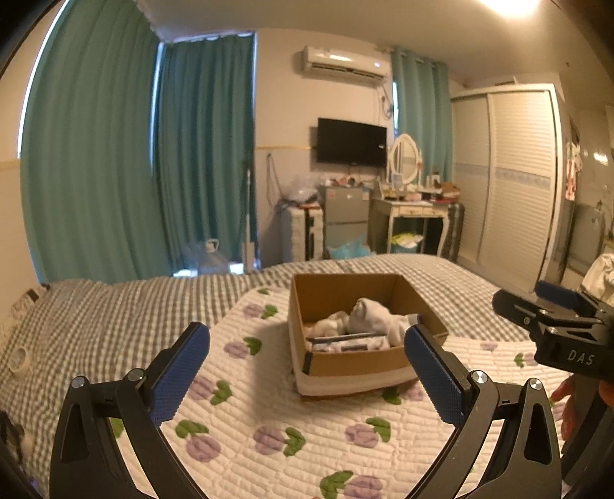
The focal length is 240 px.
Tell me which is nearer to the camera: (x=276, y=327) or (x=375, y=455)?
(x=375, y=455)

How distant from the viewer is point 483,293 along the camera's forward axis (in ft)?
1.642

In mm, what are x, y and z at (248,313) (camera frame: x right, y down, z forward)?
(-114, 114, 466)

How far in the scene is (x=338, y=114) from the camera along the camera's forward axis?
1.938 meters

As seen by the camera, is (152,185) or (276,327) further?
(152,185)

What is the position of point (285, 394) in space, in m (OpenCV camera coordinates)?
(-0.028, 0.201, 0.306)

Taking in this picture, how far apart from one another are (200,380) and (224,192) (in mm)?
1976

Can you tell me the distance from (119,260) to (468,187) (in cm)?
321.1

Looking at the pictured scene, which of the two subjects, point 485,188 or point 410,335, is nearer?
point 410,335

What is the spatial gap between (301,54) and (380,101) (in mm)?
931

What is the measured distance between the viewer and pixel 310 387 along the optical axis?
274 mm

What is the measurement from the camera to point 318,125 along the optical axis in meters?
1.891

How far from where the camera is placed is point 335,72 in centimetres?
172.2

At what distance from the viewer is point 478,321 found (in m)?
0.428

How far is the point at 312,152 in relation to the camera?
79.52 inches

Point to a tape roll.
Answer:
(17, 359)

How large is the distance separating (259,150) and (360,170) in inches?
38.51

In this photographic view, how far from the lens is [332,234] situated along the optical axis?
192.5cm
